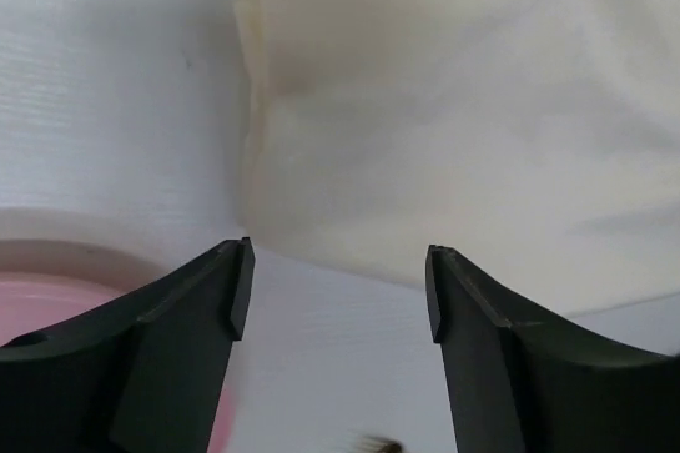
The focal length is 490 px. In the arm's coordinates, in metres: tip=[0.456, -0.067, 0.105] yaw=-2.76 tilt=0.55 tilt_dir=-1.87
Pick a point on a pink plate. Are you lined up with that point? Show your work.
Pink plate: pixel (1, 307)
Where the gripper would land: (272, 155)
Error right in the picture ≈ -0.124 m
Error up in the picture ≈ -0.058 m
Picture right, in the arm's axes = (cos(yaw), sin(yaw)) = (cos(-2.76), sin(-2.76)) = (-0.928, -0.372)
Picture up, in the arm's axes = (-sin(yaw), cos(yaw)) = (0.372, -0.928)
Move = error right * picture right + error up * picture up = -0.124 * (-0.928, -0.372) + (-0.058) * (0.372, -0.928) = (0.093, 0.100) m
New position = tip + move = (0.456, -0.067) + (0.093, 0.100) = (0.549, 0.033) m
Distance to move = sqrt(0.093^2 + 0.100^2) = 0.137 m
Lined up (within 0.02 m)? 0.137 >= 0.02, so no
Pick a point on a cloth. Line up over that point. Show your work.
Cloth: pixel (507, 80)
Where the gripper would land: (272, 155)
Error right in the picture ≈ 0.121 m
Error up in the picture ≈ 0.026 m
Picture right, in the arm's axes = (cos(yaw), sin(yaw)) = (cos(-2.76), sin(-2.76)) = (-0.928, -0.372)
Picture up, in the arm's axes = (-sin(yaw), cos(yaw)) = (0.372, -0.928)
Move = error right * picture right + error up * picture up = 0.121 * (-0.928, -0.372) + 0.026 * (0.372, -0.928) = (-0.103, -0.069) m
New position = tip + move = (0.456, -0.067) + (-0.103, -0.069) = (0.353, -0.136) m
Distance to move = sqrt((-0.103)^2 + (-0.069)^2) = 0.124 m
Lined up before moving (within 0.02 m)? 0.124 >= 0.02, so no
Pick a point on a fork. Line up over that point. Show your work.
Fork: pixel (376, 451)
Where the gripper would land: (272, 155)
Error right in the picture ≈ 0.062 m
Error up in the picture ≈ -0.248 m
Picture right, in the arm's axes = (cos(yaw), sin(yaw)) = (cos(-2.76), sin(-2.76)) = (-0.928, -0.372)
Picture up, in the arm's axes = (-sin(yaw), cos(yaw)) = (0.372, -0.928)
Move = error right * picture right + error up * picture up = 0.062 * (-0.928, -0.372) + (-0.248) * (0.372, -0.928) = (-0.150, 0.207) m
New position = tip + move = (0.456, -0.067) + (-0.150, 0.207) = (0.306, 0.140) m
Distance to move = sqrt((-0.150)^2 + 0.207^2) = 0.256 m
Lined up before moving (within 0.02 m)? 0.256 >= 0.02, so no
